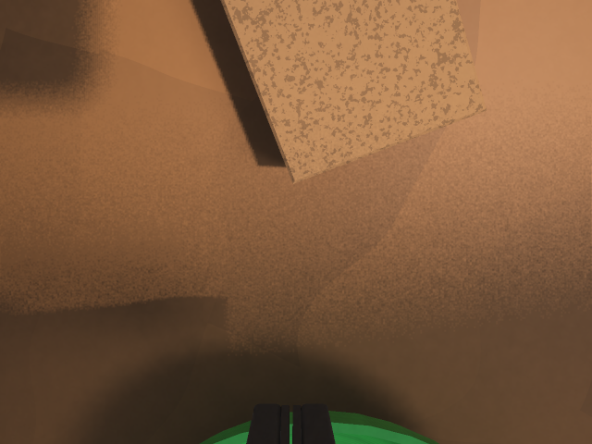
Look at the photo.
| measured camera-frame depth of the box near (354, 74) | 12.3 cm |
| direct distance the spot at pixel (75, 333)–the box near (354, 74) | 12.0 cm |
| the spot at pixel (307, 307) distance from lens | 16.6 cm |
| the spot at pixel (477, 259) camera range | 16.2 cm |
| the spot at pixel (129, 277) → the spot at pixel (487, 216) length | 11.2 cm |
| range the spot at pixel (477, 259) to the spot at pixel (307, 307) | 5.5 cm |
